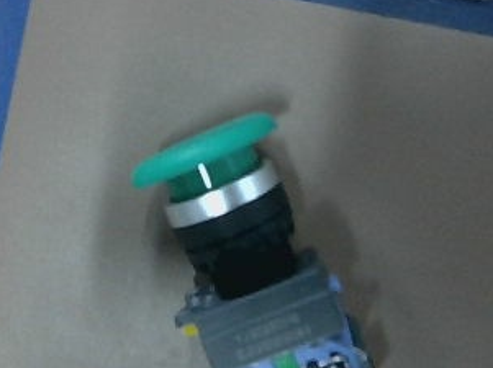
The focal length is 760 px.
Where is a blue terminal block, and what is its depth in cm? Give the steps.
Position in the image: (285, 352)
Opposite edges: (179, 325), (324, 267)
Size in the image = √((324 − 179)² + (325 − 267)²) = 156 px
Actual size ≈ 3.7 cm
Depth = focal length × actual size ÷ size in the image = 760 × 3.7 ÷ 156 = 18.0 cm
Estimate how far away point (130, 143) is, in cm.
20.8
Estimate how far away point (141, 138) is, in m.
0.208
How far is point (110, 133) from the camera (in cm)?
20.9
